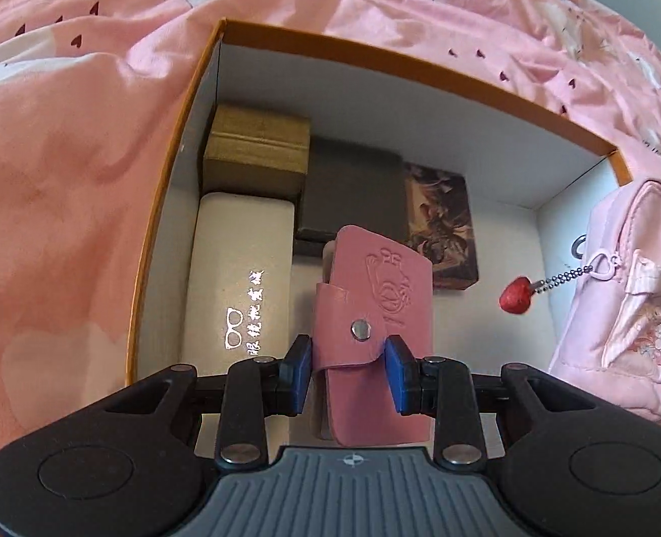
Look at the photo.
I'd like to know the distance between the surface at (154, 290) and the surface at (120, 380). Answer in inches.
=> approx 3.2 inches
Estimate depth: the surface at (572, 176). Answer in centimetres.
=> Looks like 26.5 centimetres.
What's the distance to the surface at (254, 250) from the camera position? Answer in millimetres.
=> Maybe 210 millimetres.
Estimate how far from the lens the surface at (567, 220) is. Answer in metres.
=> It's about 0.281 metres away.
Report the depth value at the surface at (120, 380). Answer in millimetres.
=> 168 millimetres, roughly.
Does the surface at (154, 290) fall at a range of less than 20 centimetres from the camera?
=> yes
